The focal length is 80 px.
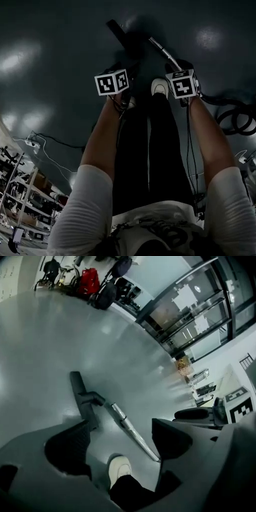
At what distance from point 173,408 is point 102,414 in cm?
93.8

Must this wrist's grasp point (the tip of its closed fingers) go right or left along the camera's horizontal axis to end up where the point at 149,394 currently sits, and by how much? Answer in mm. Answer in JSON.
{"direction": "right", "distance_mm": 191}

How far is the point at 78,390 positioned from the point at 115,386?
0.22 meters

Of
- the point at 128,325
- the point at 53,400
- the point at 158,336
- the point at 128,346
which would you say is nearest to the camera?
the point at 53,400

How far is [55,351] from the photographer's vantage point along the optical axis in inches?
10.76

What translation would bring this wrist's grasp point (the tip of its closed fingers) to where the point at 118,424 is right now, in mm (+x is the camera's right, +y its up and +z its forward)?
(-46, -162, 253)

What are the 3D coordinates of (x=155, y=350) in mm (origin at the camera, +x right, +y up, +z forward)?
(562, 670, 1397)

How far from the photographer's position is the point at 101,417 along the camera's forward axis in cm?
32.7

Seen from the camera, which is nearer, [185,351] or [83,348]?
[83,348]

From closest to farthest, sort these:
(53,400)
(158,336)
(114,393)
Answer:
(53,400), (114,393), (158,336)

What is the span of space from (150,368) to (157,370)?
20.8cm

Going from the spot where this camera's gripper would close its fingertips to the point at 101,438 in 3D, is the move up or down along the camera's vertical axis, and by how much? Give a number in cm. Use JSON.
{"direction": "down", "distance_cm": 19.9}

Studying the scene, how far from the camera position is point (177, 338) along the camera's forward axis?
5.874 feet

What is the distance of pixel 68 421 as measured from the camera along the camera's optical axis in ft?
0.76

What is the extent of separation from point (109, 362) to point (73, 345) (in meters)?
0.26

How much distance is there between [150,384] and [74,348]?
0.67 meters

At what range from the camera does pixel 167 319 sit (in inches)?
55.00

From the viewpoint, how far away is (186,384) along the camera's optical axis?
2.72 m

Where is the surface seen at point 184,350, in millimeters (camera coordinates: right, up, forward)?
(1894, 1081, 2079)

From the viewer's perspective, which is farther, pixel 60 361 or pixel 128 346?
pixel 128 346

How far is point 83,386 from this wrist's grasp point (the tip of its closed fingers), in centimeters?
26.3

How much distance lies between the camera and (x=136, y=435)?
1.196ft

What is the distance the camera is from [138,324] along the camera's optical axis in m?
1.54

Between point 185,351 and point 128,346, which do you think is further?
point 185,351

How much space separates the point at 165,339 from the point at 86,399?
2423mm

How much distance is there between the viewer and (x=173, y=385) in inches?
49.16

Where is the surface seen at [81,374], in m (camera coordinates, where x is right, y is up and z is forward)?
(-0.231, 0.046, 0.336)
